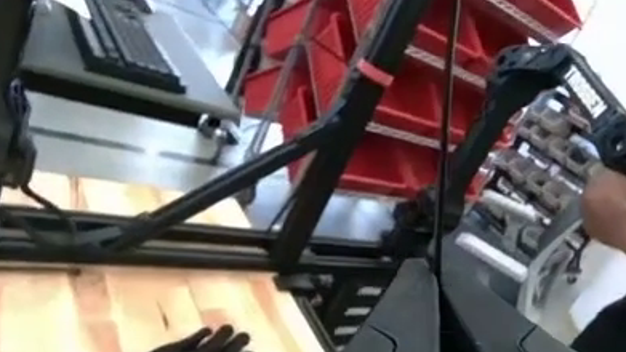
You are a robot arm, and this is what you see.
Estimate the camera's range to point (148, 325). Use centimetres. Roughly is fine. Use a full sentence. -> Relative to the camera, point (148, 325) sits at a depth of 56 cm.
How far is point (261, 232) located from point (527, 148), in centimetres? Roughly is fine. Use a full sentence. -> The direct distance between point (261, 232) and point (527, 148) works out to 292 cm.
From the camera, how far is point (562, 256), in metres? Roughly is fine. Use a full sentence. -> In camera coordinates, point (562, 256) has a depth of 1.71 m.
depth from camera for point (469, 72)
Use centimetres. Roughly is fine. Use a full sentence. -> The estimated depth of point (469, 72) from the camera is 231 cm.
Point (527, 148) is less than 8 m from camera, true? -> Yes
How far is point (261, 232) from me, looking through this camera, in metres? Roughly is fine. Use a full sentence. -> In camera coordinates, point (261, 232) has a depth of 0.77 m.
